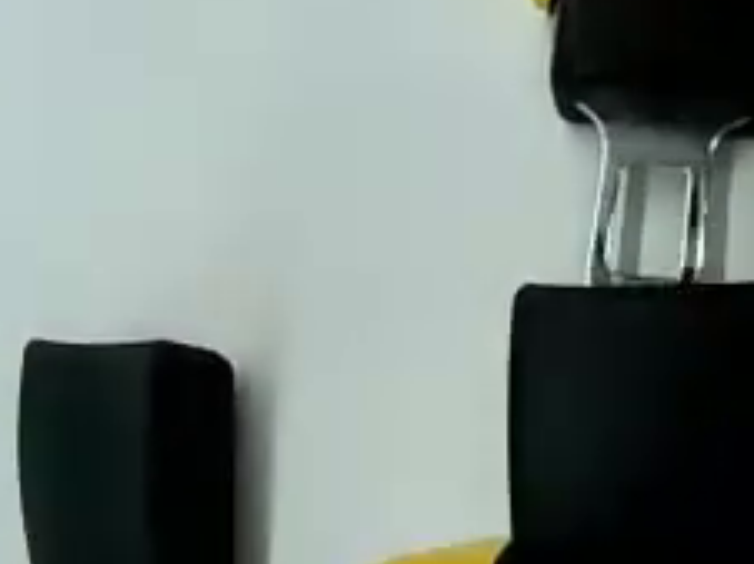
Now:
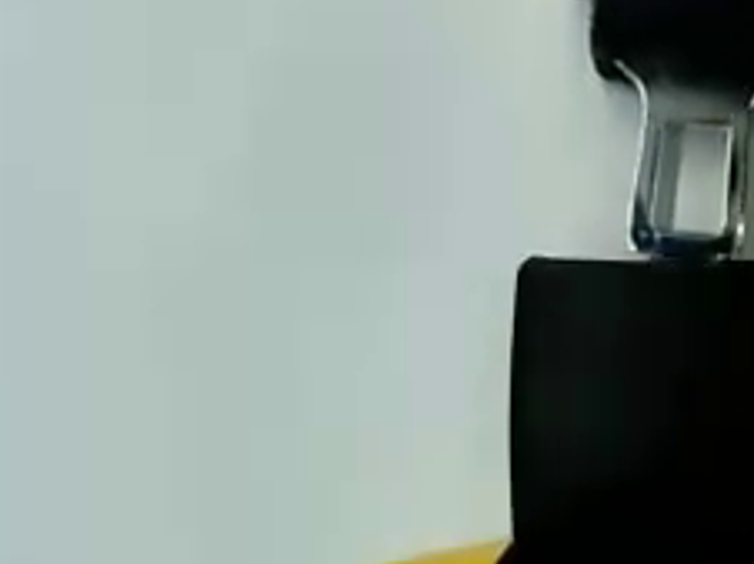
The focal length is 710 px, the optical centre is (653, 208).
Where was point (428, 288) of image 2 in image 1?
[73, 321]
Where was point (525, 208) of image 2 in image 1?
[131, 260]
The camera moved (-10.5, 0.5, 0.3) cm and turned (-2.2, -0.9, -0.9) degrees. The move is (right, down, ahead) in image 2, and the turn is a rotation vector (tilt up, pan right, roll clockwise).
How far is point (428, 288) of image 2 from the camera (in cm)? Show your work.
Same point in image 1: (73, 321)
Lens distortion: too large to triangulate
Estimated depth ≈ 14.0 cm
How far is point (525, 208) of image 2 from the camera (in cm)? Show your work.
Same point in image 1: (131, 260)
Lens distortion: too large to triangulate
Estimated depth ≈ 14.6 cm
